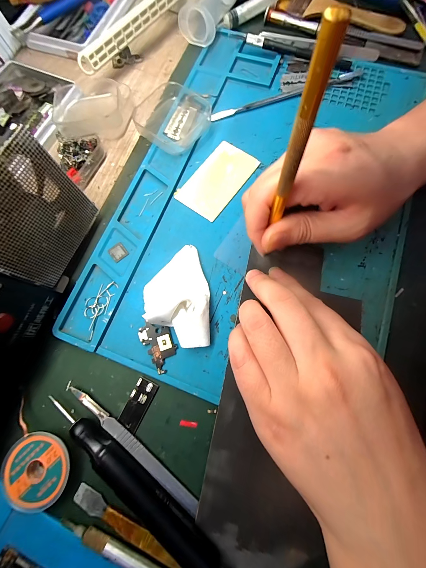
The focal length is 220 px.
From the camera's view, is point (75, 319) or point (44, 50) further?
point (44, 50)

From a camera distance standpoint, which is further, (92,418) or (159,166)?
(159,166)

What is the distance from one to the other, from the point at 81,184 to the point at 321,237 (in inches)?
8.82

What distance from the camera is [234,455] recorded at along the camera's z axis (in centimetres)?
15.0

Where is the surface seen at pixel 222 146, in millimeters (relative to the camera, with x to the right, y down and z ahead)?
(9, -136, 217)

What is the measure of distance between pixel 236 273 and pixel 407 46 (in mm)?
322

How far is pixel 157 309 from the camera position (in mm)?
162

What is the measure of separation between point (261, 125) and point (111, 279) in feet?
0.699

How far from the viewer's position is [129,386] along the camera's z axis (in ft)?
0.546

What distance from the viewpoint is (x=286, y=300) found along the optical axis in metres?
0.131

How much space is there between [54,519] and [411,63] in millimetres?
513

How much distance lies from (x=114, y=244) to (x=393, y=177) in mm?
206

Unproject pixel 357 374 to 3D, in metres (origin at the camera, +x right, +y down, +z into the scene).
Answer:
(0.070, 0.044, 0.106)

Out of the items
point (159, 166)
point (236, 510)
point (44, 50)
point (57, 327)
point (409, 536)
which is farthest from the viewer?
point (44, 50)

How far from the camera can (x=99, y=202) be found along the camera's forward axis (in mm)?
213

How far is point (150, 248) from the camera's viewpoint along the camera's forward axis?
0.194m

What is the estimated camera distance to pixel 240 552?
13.9 cm

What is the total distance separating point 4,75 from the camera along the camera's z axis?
0.251m

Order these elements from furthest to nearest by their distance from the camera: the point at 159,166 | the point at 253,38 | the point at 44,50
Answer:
1. the point at 44,50
2. the point at 253,38
3. the point at 159,166

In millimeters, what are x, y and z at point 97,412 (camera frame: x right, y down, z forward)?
(-84, 94, 159)

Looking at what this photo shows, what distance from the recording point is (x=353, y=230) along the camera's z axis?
0.464ft

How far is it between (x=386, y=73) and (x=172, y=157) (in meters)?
0.246

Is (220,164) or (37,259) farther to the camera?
(220,164)
